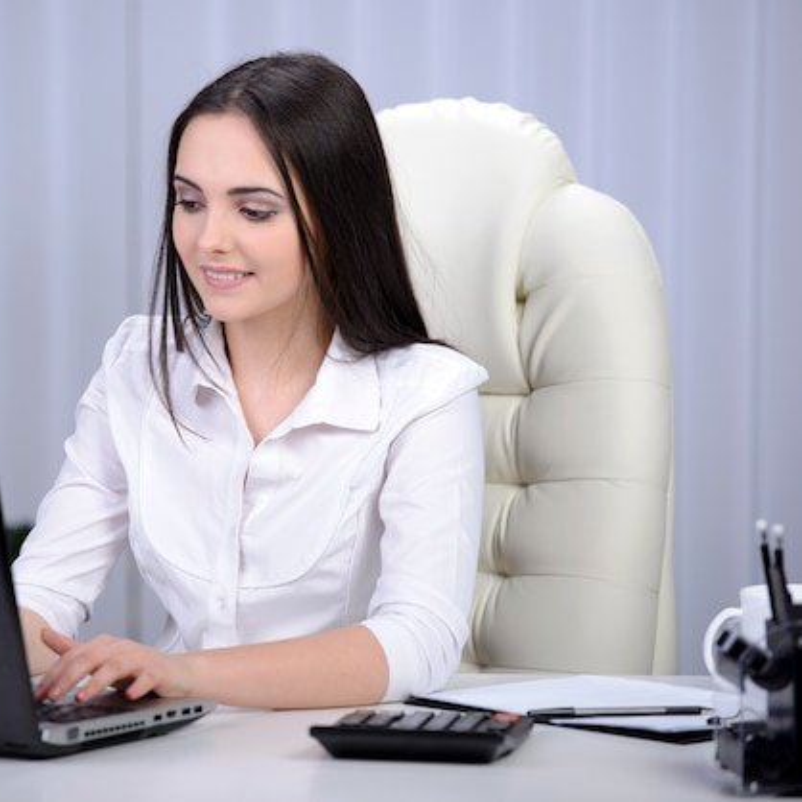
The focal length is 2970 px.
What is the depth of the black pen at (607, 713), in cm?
224.9
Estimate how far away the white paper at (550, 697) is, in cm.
233.4
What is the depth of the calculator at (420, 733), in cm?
209.7
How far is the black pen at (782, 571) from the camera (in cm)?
206.2
